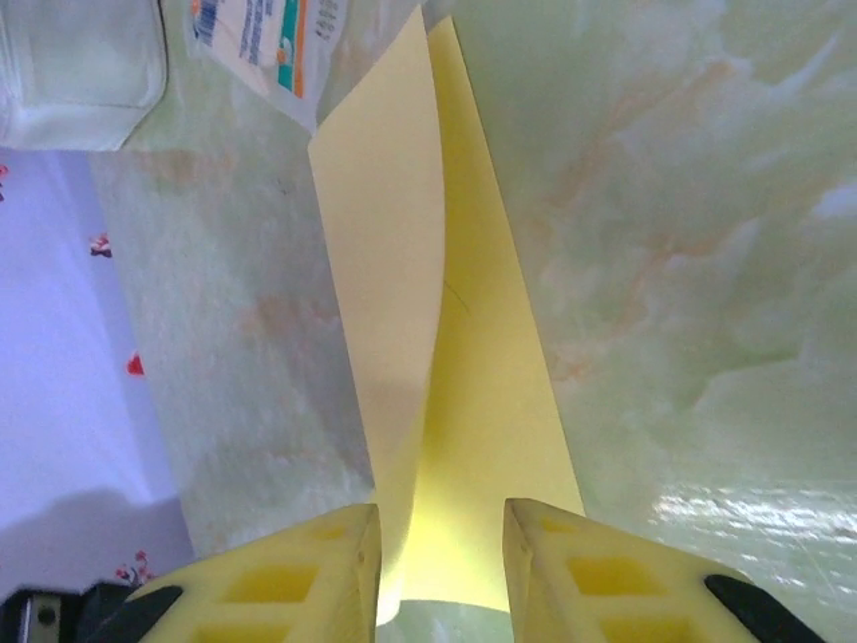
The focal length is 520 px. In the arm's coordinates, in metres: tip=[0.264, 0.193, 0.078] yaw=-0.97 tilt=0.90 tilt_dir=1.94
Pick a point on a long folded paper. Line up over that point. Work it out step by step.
Long folded paper: at (469, 389)
Going straight down, the gripper lands at: (642, 418)
Error right in the image ≈ -0.063 m
Error up in the image ≈ -0.009 m (as if seen from straight overhead; perspective puts the point's pixel above the landing spot)
Image right, in the arm's axes = (cos(yaw), sin(yaw)) = (cos(-0.97), sin(-0.97)) = (0.565, -0.825)
Image up, in the arm's axes = (-sin(yaw), cos(yaw)) = (0.825, 0.565)
Move = error right × image right + error up × image up = -0.063 × (0.565, -0.825) + (-0.009) × (0.825, 0.565) = (-0.043, 0.047) m
Target = tip + move = (0.264, 0.193) + (-0.043, 0.047) = (0.221, 0.240) m
Distance to move = √((-0.043)² + 0.047²) = 0.064 m
Lined up before the move (within 0.02 m)? 0.064 ≥ 0.02, so no
